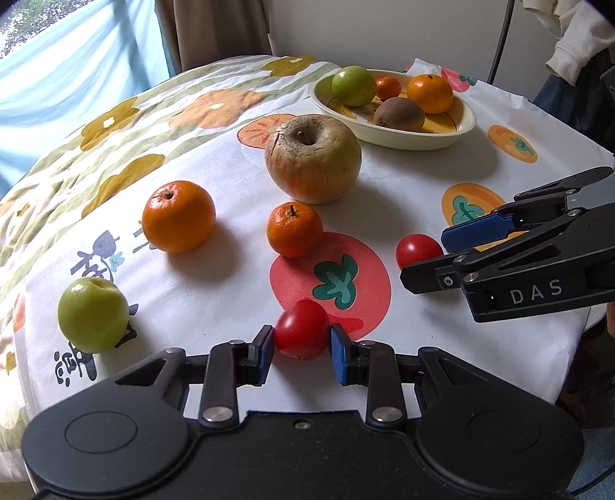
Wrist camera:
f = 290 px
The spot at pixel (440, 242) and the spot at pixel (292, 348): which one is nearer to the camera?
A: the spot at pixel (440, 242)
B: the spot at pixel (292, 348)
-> B: the spot at pixel (292, 348)
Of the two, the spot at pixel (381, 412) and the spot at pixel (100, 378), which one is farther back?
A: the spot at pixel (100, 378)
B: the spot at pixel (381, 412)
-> A: the spot at pixel (100, 378)
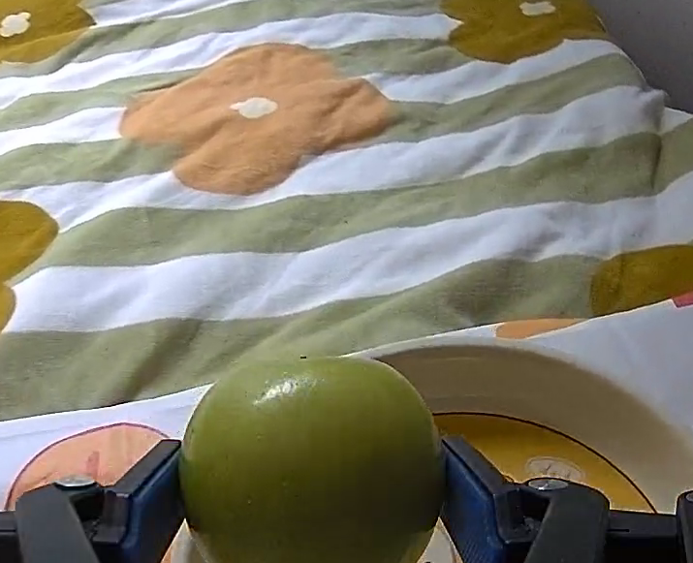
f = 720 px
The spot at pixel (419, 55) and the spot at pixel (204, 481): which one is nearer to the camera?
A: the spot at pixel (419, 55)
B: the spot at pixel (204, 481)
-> B: the spot at pixel (204, 481)
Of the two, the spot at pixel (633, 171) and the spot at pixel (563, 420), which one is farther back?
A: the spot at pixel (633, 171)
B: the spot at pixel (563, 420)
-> A: the spot at pixel (633, 171)
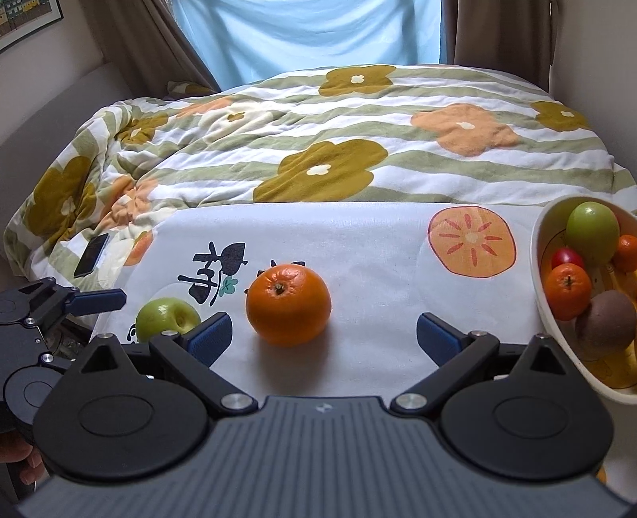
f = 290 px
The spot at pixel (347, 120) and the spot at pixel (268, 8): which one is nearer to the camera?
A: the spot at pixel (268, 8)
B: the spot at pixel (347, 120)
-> B: the spot at pixel (347, 120)
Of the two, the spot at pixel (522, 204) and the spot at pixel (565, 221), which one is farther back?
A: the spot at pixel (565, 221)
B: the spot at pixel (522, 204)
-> B: the spot at pixel (522, 204)
